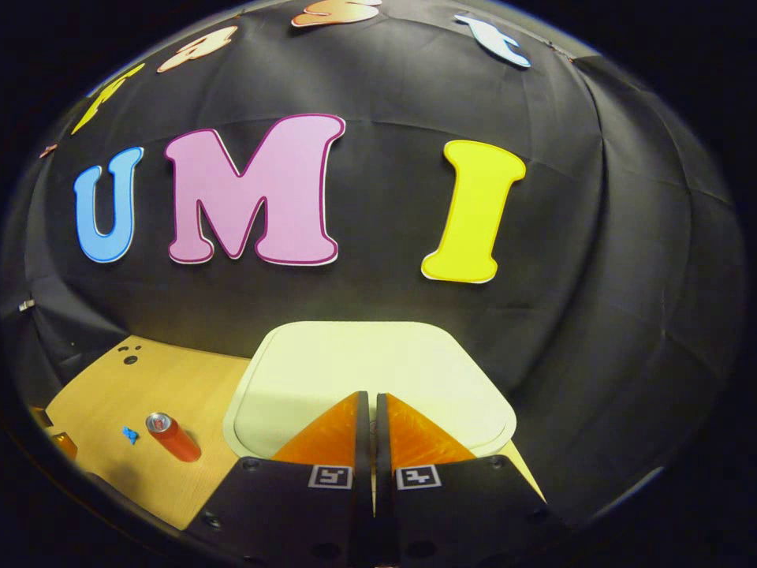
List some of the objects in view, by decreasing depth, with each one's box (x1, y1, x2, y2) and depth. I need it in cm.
- yellow letter I: [421, 140, 526, 283]; 36.9 cm
- pink letter M: [166, 114, 345, 265]; 35.8 cm
- white tray: [223, 322, 516, 458]; 20.5 cm

